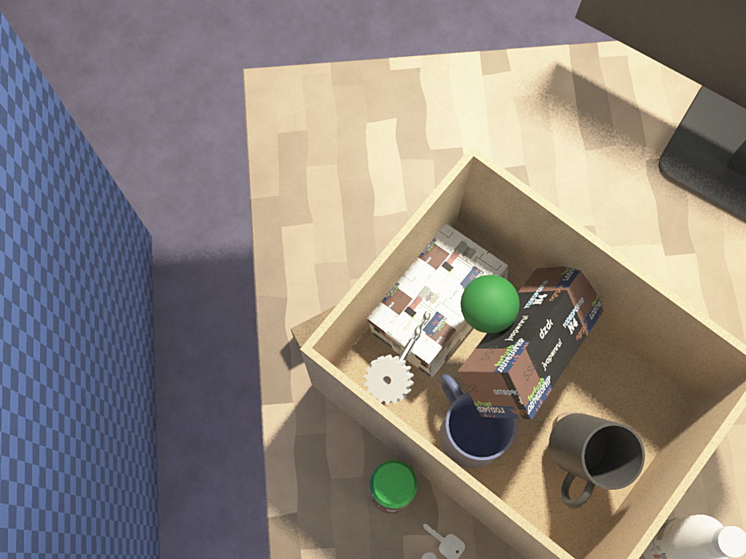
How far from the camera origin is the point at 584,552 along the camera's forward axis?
3.889 ft

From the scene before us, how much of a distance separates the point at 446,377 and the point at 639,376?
10.45 inches

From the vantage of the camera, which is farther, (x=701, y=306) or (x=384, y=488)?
(x=701, y=306)

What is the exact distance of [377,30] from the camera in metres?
2.170

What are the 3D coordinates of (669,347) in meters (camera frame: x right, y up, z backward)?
(0.352, -0.081, -1.158)

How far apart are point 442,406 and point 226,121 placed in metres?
1.086

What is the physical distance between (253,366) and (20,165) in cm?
82.4

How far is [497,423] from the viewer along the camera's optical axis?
122.4 centimetres

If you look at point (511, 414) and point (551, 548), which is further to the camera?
point (511, 414)

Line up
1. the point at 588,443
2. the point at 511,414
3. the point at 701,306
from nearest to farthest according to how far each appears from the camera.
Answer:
1. the point at 511,414
2. the point at 588,443
3. the point at 701,306

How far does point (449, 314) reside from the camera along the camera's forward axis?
1190 millimetres

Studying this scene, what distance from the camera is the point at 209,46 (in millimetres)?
2158

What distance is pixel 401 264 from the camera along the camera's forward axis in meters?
1.161

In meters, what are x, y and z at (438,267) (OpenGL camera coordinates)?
(0.082, 0.015, -1.214)

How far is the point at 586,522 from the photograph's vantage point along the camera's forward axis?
119.5 cm

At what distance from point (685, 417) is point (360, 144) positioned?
553mm

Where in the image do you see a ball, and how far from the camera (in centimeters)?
(489,303), 107.7 centimeters

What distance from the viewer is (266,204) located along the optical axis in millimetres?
1311
